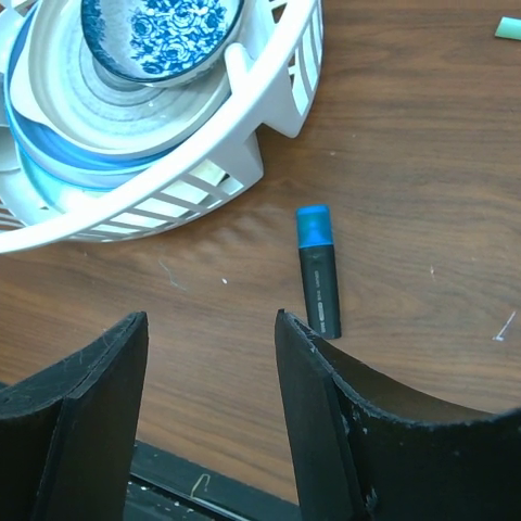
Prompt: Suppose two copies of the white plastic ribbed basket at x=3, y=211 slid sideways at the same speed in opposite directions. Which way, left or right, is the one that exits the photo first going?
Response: left

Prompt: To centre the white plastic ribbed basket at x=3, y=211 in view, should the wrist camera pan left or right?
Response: left

